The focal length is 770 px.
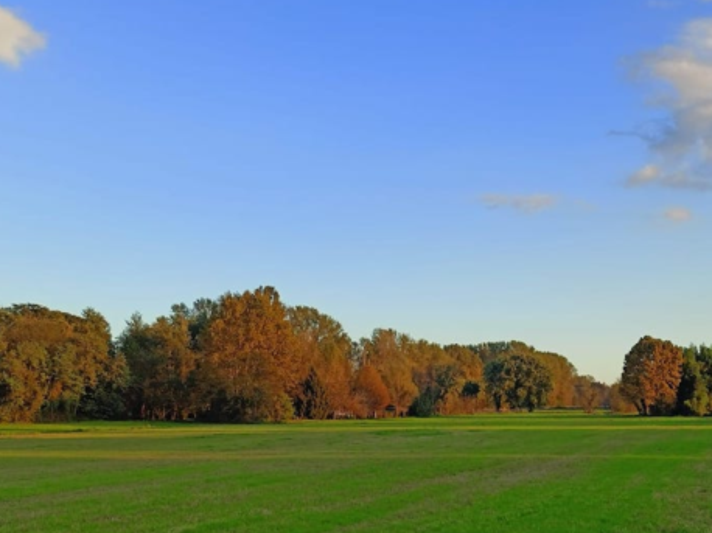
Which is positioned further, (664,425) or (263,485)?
(664,425)

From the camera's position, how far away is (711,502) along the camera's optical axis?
13890 millimetres

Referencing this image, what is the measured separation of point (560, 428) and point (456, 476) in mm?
33457

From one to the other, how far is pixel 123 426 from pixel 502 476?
154ft

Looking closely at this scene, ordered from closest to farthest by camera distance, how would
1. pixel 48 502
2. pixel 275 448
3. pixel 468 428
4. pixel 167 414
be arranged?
pixel 48 502 → pixel 275 448 → pixel 468 428 → pixel 167 414

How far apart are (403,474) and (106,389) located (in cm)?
5964

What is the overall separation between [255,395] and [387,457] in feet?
151

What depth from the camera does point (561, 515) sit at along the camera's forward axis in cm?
1266

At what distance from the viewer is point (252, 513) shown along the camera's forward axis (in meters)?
13.7

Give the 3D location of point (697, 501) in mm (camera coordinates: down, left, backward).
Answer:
(4568, -6607, -14152)

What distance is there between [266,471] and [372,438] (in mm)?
18396

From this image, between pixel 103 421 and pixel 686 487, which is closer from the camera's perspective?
pixel 686 487

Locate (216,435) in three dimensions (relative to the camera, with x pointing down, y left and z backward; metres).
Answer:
(10.06, 8.07, -46.49)

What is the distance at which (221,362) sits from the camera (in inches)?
2831

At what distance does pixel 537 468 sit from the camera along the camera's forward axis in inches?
855

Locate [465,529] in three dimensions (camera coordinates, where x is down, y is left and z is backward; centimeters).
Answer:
(400, -167, -1148)

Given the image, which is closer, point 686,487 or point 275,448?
point 686,487

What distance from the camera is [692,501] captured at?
46.5 ft

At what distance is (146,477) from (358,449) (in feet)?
39.4

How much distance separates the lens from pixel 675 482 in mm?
17283

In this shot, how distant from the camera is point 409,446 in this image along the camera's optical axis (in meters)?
32.4

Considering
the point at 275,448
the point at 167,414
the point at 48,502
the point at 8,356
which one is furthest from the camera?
the point at 167,414

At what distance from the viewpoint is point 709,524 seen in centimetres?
1139
